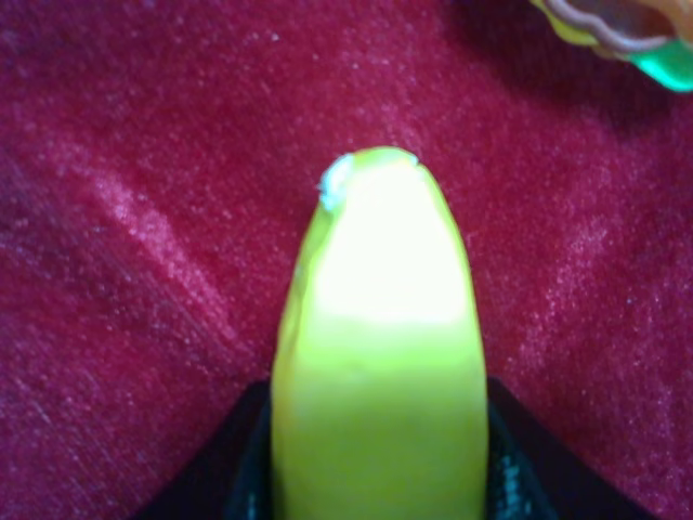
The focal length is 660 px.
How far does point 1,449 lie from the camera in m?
0.11

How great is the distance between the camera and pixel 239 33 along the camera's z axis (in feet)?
0.35

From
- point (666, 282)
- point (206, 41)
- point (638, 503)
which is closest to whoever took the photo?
point (638, 503)

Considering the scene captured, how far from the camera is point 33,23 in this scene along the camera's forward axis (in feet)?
0.33

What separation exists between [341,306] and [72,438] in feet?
0.19

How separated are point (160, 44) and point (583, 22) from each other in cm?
6.4

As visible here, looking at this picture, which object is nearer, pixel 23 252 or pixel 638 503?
pixel 638 503

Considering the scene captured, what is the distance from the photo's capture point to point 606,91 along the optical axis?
122 millimetres

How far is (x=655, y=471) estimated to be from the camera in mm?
146

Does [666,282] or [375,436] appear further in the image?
[666,282]

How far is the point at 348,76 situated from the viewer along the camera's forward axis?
0.364 ft

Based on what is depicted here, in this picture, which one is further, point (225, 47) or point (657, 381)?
point (657, 381)

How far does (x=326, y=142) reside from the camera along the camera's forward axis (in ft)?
0.37

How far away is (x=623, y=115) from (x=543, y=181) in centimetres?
1.9

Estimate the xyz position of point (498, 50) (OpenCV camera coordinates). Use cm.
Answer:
(2.6, -3.7, 11.6)

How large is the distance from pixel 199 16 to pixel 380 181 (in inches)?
1.53

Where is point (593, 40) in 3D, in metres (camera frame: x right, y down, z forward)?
(0.038, -0.034, 0.103)

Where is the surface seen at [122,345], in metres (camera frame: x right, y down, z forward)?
(-0.039, 0.014, 0.114)

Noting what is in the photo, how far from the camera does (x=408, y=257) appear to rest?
0.316 ft

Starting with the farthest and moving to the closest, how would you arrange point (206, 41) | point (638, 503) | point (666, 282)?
point (666, 282) → point (206, 41) → point (638, 503)

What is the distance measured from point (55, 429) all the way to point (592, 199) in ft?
0.35

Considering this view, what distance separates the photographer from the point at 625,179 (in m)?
0.13

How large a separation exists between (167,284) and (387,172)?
43mm
